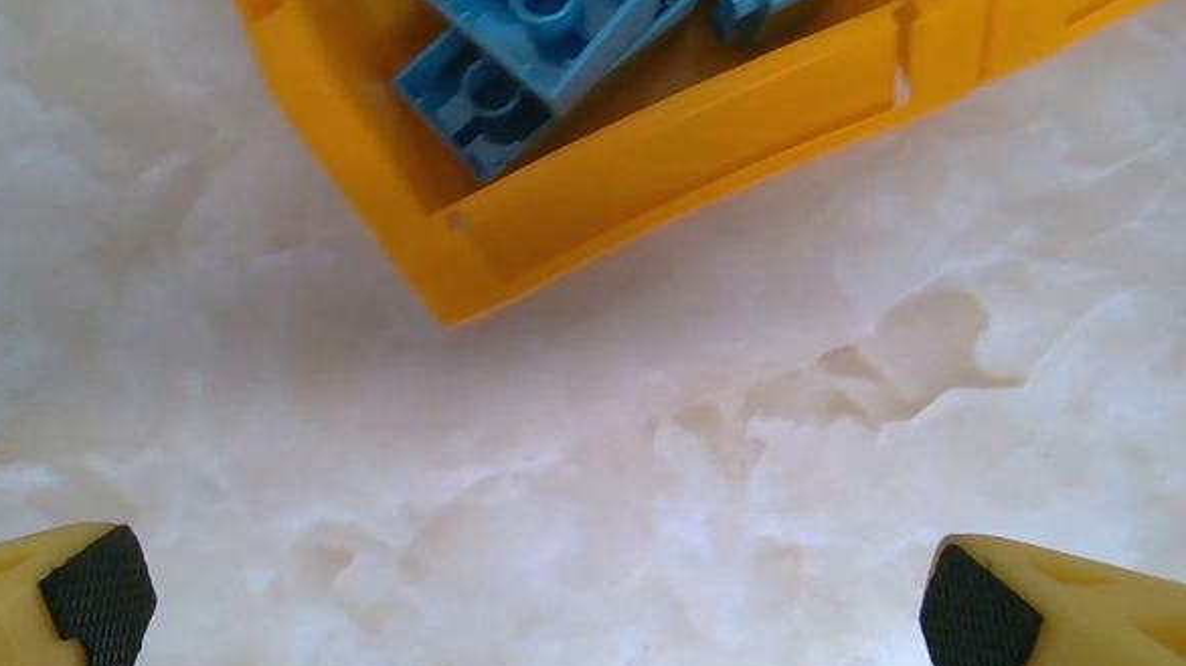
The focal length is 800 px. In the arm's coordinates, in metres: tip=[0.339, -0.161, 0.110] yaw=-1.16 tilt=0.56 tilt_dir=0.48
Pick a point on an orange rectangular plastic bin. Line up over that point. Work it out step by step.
Orange rectangular plastic bin: at (707, 120)
Going straight down, the gripper lands at: (549, 464)
Offset right in the picture: about 0.032 m
Offset up in the picture: about 0.071 m
Picture right, in the arm's axes = (cos(yaw), sin(yaw)) = (cos(-1.16), sin(-1.16)) = (0.399, -0.917)
Picture up, in the arm's axes = (-sin(yaw), cos(yaw)) = (0.917, 0.399)
Move = offset right * picture right + offset up * picture up = 0.032 * (0.399, -0.917) + 0.071 * (0.917, 0.399) = (0.078, -0.001) m
New position = tip + move = (0.339, -0.161) + (0.078, -0.001) = (0.417, -0.162) m
Length of the move = sqrt(0.078^2 + (-0.001)^2) = 0.078 m
Lined up before moving (within 0.02 m)? 0.078 >= 0.02, so no
